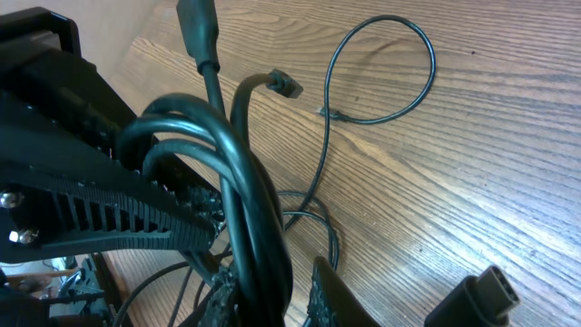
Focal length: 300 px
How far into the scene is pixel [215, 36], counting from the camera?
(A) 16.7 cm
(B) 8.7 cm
B
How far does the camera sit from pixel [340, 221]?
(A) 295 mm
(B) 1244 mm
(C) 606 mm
A
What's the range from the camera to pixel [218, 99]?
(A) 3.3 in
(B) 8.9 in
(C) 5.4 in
A
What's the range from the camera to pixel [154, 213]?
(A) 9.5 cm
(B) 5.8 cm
A
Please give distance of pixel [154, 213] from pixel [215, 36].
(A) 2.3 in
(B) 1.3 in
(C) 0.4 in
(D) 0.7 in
A
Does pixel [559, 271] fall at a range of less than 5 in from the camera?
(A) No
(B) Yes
A
